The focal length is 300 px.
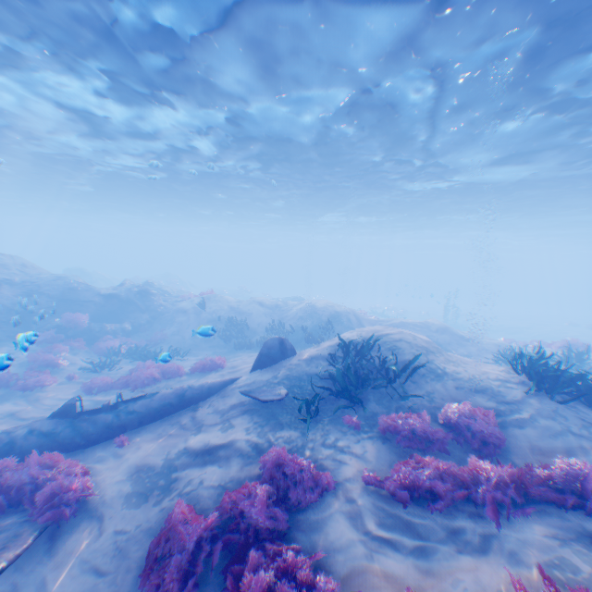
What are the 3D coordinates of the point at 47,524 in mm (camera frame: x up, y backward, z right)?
(-4272, -5523, -4635)

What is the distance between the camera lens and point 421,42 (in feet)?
30.9

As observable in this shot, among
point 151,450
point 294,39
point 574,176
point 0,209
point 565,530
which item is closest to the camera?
point 565,530

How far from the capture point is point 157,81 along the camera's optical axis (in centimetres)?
1214

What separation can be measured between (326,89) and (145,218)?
44787 mm

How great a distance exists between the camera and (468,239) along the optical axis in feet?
175

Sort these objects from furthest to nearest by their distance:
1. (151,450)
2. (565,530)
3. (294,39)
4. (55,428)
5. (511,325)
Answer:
(511,325), (294,39), (55,428), (151,450), (565,530)

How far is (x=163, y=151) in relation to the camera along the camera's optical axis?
19469mm

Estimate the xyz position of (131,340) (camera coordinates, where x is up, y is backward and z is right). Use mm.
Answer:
(-2823, -18625, -10331)

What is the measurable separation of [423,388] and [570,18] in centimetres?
1117

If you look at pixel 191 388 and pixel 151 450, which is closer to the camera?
pixel 151 450

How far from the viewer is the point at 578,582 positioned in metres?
3.71

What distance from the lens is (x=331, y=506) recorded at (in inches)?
200

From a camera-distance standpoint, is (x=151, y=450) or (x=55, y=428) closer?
(x=151, y=450)

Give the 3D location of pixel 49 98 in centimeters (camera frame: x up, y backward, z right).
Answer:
(921, -1380, -1149)

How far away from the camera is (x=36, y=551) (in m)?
5.44

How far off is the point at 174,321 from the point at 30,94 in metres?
13.7

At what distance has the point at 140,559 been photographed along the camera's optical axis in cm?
508

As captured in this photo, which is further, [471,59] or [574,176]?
[574,176]

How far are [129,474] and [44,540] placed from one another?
1594 millimetres

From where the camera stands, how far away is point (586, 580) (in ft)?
12.2

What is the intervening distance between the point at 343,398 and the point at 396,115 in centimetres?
1296

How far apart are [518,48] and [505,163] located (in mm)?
10992
